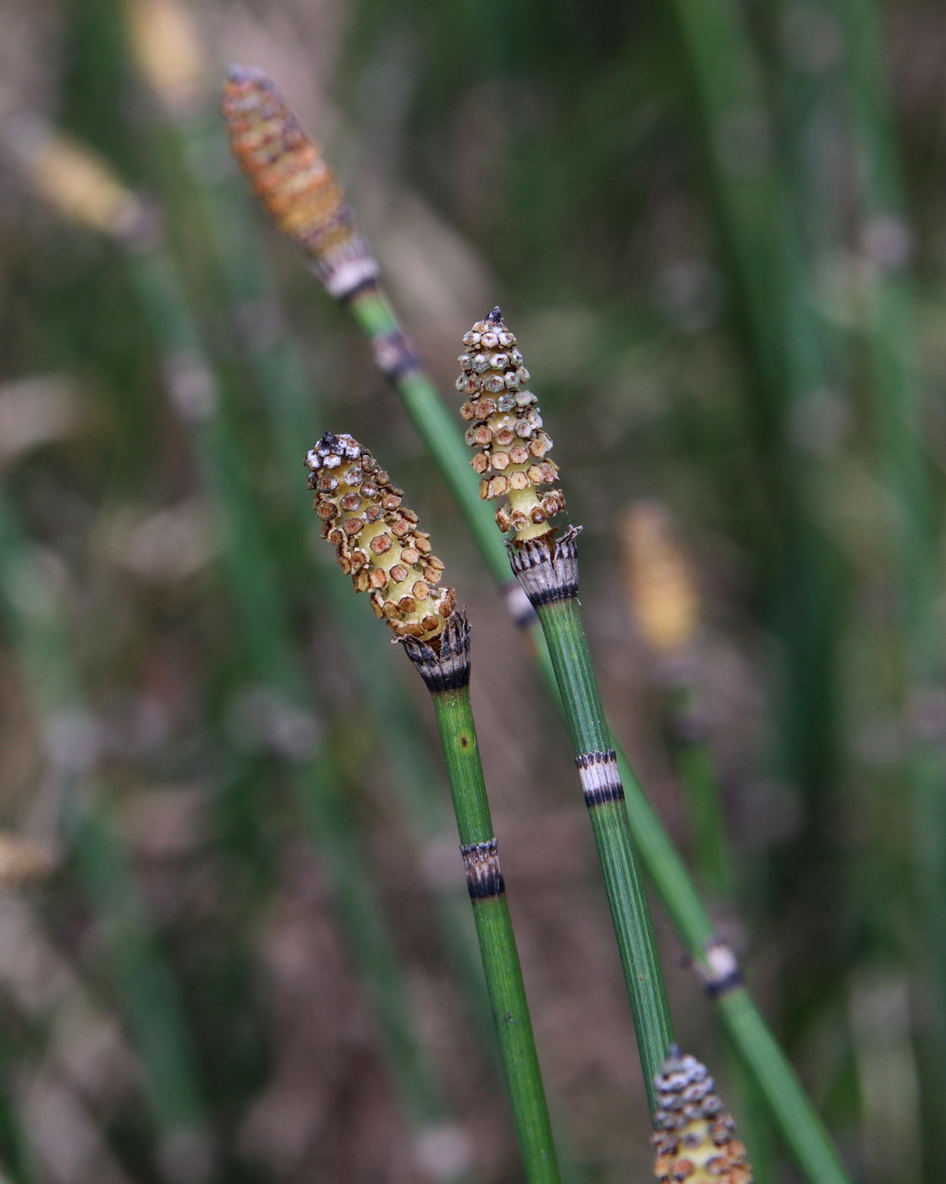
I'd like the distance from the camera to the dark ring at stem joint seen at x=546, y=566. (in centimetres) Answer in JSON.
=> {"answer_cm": 13.7}
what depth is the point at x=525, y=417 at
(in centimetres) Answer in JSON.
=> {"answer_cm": 13.2}
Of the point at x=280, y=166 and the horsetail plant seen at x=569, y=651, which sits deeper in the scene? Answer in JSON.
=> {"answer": "point at x=280, y=166"}
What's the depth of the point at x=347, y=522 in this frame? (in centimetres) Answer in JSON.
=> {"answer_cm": 13.3}
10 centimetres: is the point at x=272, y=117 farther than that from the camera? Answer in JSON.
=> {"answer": true}
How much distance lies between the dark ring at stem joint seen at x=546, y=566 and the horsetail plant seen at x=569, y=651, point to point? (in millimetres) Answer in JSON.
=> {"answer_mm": 7}
